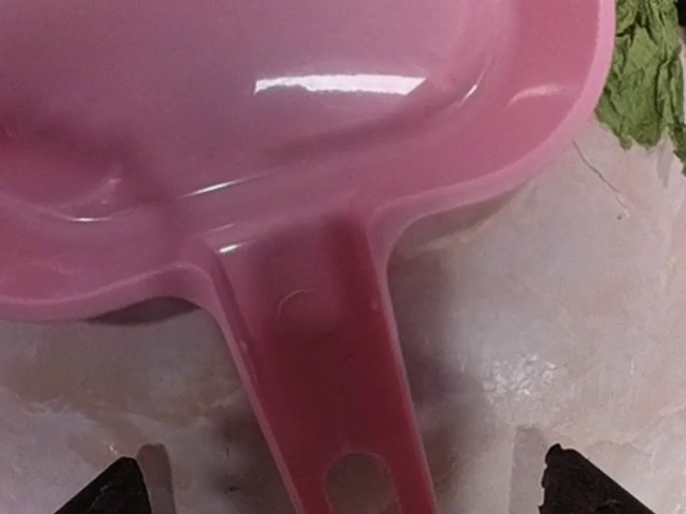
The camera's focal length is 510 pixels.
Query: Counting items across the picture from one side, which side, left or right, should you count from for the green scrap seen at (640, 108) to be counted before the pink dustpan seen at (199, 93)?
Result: Right
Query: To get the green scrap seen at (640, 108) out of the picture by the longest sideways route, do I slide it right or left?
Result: Left
